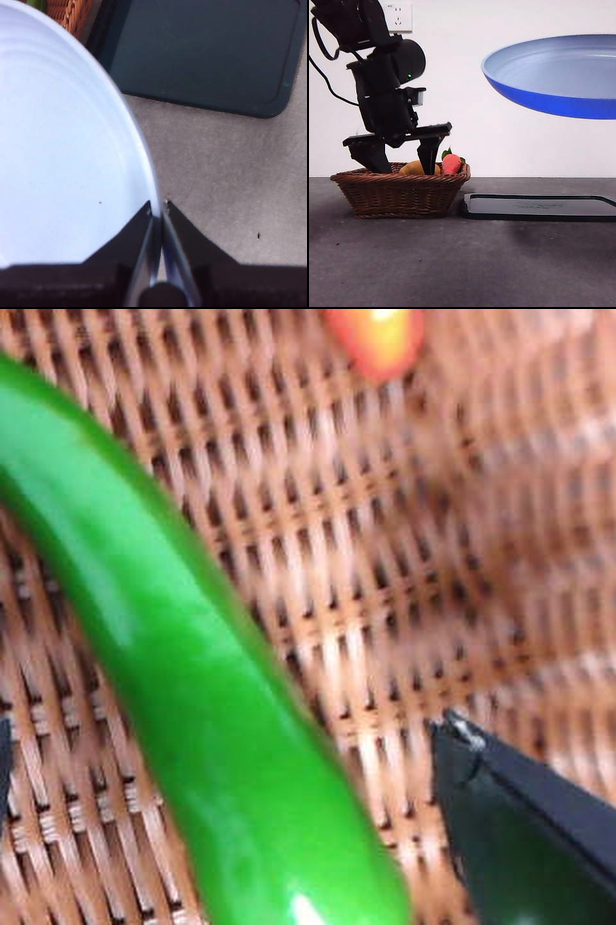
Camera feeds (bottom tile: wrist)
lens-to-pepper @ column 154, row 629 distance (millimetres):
139
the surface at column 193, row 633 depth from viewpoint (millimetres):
140
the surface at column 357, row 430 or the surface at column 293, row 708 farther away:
surface at column 357, row 430
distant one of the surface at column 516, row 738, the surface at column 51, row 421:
surface at column 516, row 738
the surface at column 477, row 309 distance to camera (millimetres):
163
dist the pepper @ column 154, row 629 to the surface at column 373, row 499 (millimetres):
63
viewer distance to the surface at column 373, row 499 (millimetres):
180
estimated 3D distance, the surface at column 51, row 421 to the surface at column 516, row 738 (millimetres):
112
